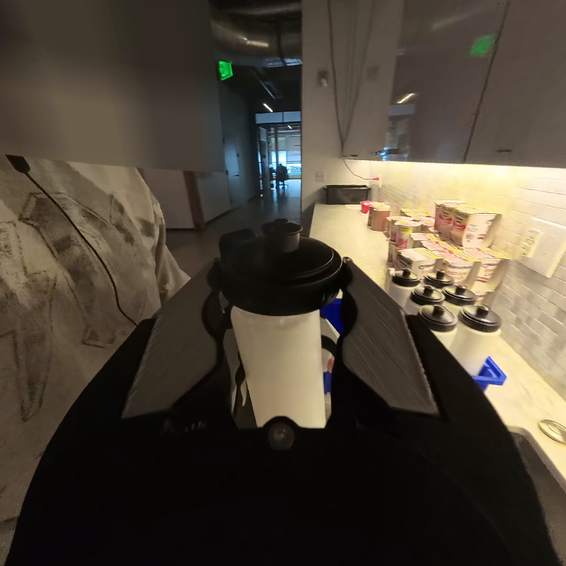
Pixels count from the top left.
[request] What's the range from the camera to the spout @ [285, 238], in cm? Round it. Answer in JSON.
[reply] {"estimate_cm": 12}
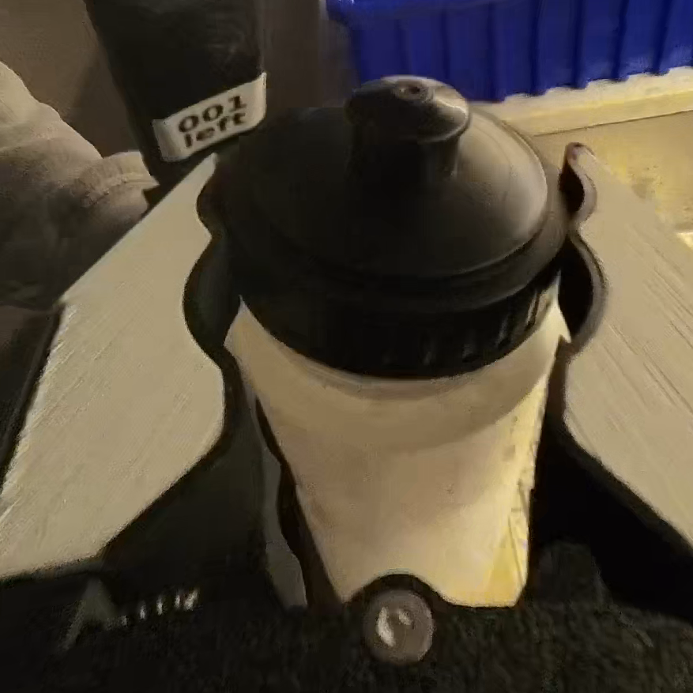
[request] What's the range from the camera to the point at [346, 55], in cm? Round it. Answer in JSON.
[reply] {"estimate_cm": 52}
